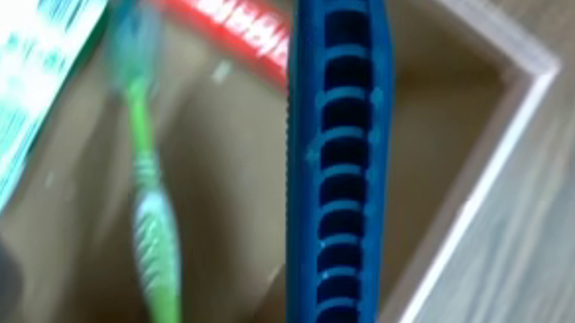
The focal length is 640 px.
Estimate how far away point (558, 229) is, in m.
0.312
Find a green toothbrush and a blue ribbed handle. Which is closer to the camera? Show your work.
Green toothbrush: at (134, 38), depth ≈ 22.7 cm
Blue ribbed handle: at (341, 56), depth ≈ 7.3 cm
Comparison: 7.3 < 22.7
Closer: blue ribbed handle
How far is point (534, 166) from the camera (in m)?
0.303
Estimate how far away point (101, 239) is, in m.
0.247
